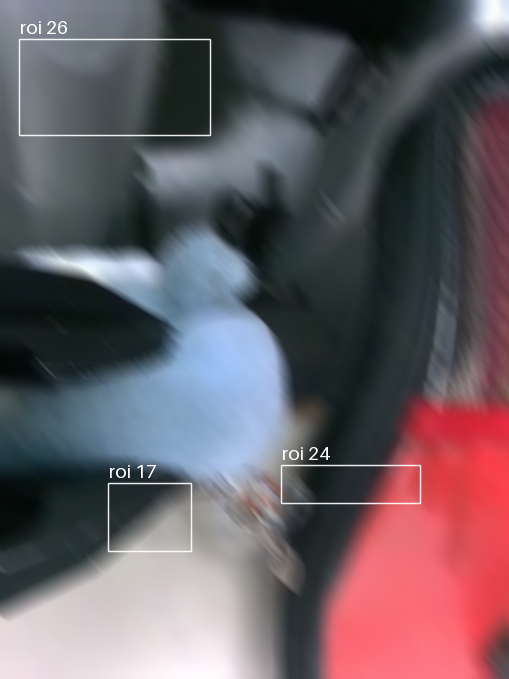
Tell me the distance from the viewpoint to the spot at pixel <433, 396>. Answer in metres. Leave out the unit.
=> 0.131
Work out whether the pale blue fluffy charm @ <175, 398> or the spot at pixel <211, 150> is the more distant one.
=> spot at pixel <211, 150>
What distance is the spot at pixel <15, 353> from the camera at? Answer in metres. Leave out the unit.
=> 0.061
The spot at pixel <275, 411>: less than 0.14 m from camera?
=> yes
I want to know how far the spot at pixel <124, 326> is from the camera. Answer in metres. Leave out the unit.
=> 0.073
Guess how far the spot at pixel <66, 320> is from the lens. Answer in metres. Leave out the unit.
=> 0.065
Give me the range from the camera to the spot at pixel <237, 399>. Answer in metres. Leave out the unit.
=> 0.081
